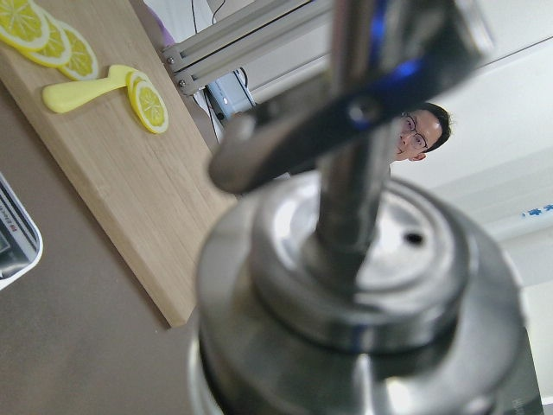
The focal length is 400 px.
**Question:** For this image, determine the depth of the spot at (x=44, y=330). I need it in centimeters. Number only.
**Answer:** 25.9

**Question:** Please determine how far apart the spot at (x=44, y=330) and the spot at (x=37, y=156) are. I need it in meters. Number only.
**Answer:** 0.129

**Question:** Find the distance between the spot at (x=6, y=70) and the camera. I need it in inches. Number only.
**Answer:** 11.4

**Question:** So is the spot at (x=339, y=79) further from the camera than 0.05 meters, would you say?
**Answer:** Yes

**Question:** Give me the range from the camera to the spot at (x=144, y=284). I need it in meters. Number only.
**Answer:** 0.359

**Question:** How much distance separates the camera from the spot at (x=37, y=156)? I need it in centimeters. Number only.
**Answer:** 30.1

